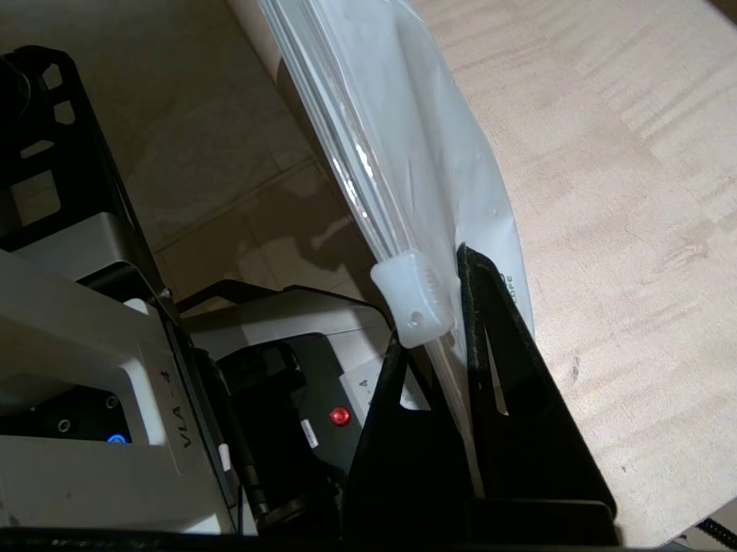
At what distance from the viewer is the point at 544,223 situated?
221mm

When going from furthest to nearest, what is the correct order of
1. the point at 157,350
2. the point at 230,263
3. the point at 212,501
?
the point at 230,263, the point at 157,350, the point at 212,501

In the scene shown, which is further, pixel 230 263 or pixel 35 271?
pixel 230 263

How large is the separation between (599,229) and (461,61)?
11.6 cm

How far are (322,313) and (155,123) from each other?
866 mm

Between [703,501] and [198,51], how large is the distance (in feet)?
4.969

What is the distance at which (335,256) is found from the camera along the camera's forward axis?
108.7 centimetres

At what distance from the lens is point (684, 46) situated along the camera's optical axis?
23.6 centimetres

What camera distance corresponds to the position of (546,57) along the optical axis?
24.9 cm

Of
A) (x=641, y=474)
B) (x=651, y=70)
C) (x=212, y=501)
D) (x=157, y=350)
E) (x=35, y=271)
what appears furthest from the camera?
(x=157, y=350)

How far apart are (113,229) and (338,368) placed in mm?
401

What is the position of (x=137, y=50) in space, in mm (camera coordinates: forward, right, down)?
(1440, -645, -636)

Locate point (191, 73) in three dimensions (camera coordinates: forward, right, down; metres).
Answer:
(1.363, -0.470, -0.546)

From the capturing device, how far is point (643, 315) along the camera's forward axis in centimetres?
19.9

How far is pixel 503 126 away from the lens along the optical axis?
24.1 centimetres

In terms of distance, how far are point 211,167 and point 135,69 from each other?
0.439 meters

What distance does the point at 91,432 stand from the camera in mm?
398

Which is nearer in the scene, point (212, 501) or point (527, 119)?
point (527, 119)

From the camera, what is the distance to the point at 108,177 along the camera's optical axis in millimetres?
462

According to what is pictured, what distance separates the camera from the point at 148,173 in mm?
1286

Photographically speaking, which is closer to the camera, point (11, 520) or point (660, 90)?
point (11, 520)

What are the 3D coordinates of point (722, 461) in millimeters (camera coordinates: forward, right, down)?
(176, 136, 71)

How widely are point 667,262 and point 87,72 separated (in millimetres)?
1656
